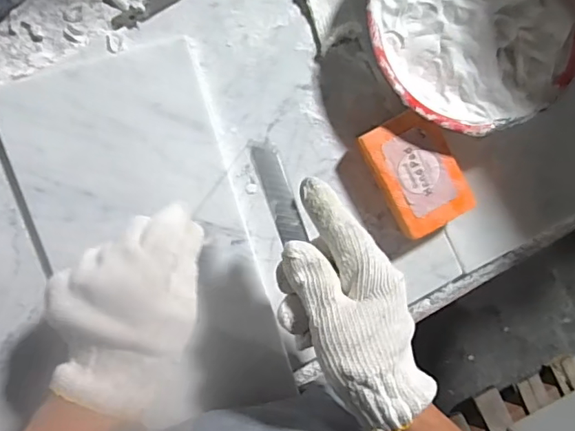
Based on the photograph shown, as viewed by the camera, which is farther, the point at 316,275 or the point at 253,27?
the point at 253,27

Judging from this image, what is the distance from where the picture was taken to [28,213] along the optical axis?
15.58 inches

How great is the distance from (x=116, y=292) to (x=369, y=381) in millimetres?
156

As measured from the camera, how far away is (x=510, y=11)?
0.39 m

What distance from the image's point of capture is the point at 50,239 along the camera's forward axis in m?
0.39

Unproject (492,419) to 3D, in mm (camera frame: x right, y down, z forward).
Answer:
(514, 512, 1249)

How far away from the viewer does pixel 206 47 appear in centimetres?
40.9

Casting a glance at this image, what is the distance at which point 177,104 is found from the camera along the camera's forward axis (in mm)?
403

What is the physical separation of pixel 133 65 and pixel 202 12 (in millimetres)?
67

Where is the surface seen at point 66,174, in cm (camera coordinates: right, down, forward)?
(-16.7, -3.0, 39.7)

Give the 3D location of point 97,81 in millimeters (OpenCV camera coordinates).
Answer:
(-142, -100, 398)

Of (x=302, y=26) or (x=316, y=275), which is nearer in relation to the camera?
(x=316, y=275)

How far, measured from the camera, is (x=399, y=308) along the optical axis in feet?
1.02

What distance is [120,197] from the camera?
399mm

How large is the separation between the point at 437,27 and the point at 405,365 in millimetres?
245

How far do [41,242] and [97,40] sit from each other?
158mm

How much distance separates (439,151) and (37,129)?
1.004 feet

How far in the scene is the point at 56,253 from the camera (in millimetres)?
394

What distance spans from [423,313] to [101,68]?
334 mm

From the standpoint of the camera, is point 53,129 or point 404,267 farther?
point 404,267

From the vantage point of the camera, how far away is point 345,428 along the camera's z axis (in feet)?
1.12

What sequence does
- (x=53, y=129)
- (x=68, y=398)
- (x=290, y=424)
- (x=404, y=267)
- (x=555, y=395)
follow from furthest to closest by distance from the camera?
1. (x=555, y=395)
2. (x=404, y=267)
3. (x=53, y=129)
4. (x=290, y=424)
5. (x=68, y=398)

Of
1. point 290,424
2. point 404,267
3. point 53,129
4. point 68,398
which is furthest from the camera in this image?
point 404,267
